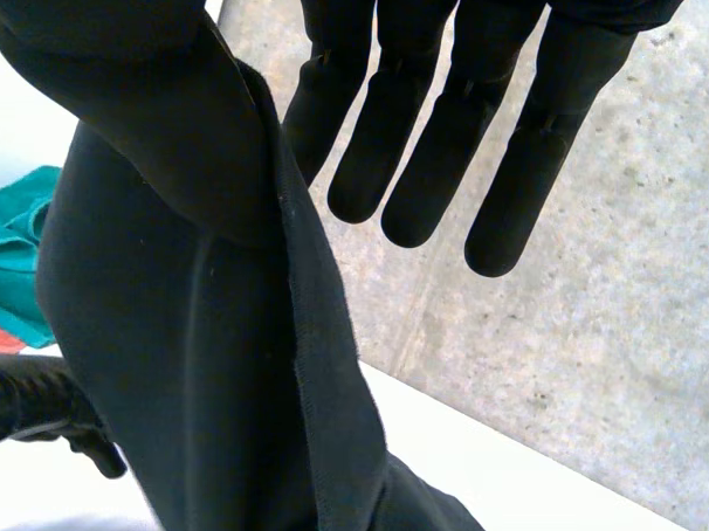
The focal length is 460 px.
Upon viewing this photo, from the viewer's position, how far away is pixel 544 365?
64.8cm

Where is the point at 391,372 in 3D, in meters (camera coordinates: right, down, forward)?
(0.060, 0.174, 0.752)

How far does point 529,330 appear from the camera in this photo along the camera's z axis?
65.5cm

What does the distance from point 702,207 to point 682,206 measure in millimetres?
20

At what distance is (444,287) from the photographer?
0.71 m

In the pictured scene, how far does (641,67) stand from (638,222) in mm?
199

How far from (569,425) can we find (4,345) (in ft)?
2.27

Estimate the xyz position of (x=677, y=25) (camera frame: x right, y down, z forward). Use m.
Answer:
(0.399, -0.297, 0.566)

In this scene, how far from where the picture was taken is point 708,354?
1.846 feet

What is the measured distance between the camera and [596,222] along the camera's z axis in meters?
0.61

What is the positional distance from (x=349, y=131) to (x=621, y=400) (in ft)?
1.86

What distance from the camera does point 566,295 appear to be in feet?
2.07

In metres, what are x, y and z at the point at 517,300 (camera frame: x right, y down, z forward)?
(0.233, 0.049, 0.661)

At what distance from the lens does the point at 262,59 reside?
849 millimetres

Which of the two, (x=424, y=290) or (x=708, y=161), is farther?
(x=424, y=290)

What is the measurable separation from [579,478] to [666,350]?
204 millimetres

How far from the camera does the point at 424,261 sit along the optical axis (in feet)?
2.37

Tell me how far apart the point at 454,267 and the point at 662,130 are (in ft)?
1.04

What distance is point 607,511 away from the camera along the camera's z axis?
1.854ft
